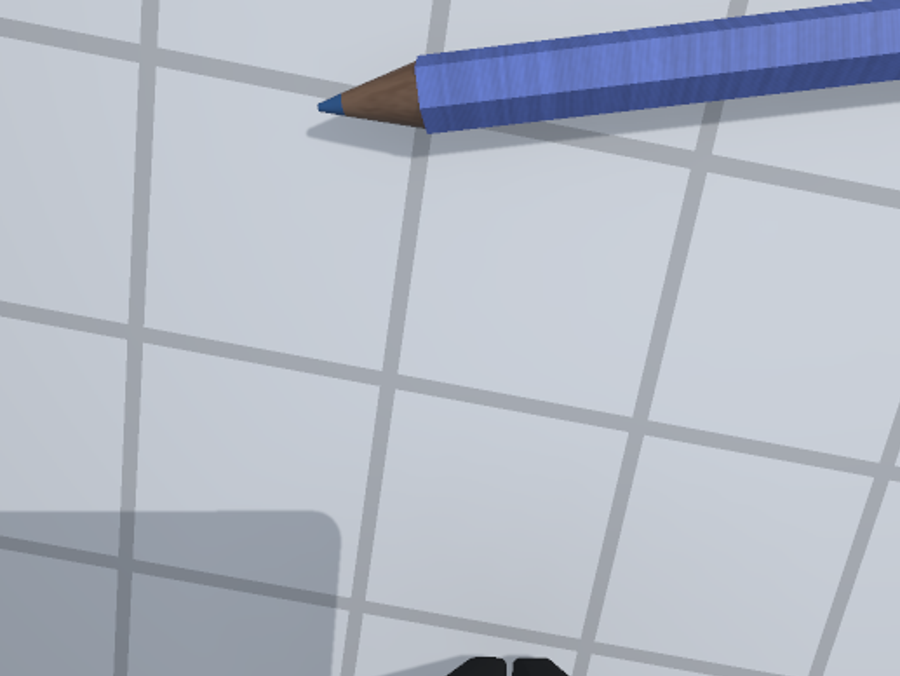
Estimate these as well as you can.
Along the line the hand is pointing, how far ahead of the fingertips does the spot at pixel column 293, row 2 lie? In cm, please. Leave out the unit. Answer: 0.5
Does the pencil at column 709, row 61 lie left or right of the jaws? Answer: right
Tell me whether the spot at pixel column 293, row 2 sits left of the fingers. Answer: yes
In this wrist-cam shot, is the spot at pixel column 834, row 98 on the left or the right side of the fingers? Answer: right
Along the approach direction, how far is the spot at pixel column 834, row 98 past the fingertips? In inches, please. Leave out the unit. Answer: 0.2
